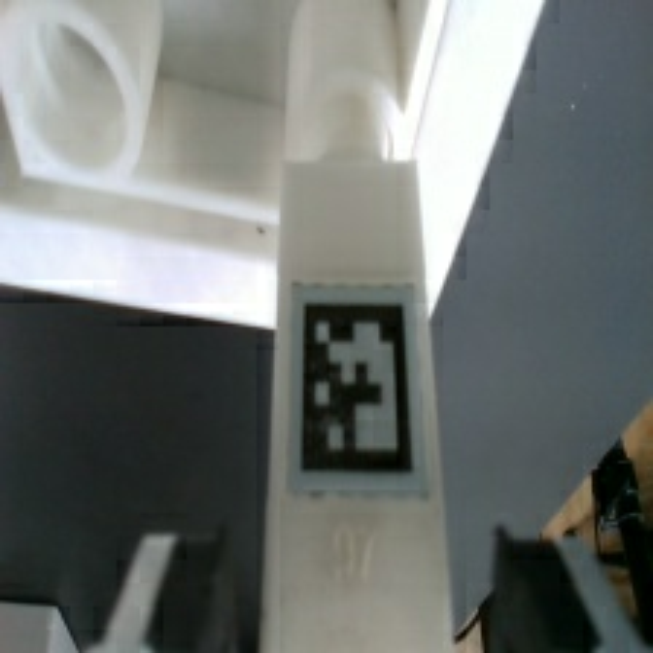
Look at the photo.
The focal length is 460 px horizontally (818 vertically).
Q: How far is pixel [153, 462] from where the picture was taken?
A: 26cm
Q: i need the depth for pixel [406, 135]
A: 12cm
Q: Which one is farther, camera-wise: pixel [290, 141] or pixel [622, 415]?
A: Pixel [622, 415]
